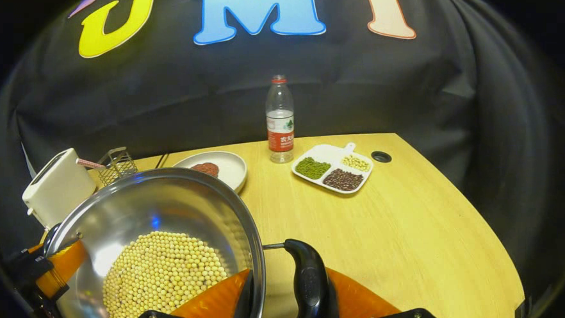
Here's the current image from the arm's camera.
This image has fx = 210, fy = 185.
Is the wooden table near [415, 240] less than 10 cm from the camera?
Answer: no
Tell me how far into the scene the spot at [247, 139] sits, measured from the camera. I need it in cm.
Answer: 59.1
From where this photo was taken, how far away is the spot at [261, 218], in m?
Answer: 0.345
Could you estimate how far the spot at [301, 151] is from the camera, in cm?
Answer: 53.5
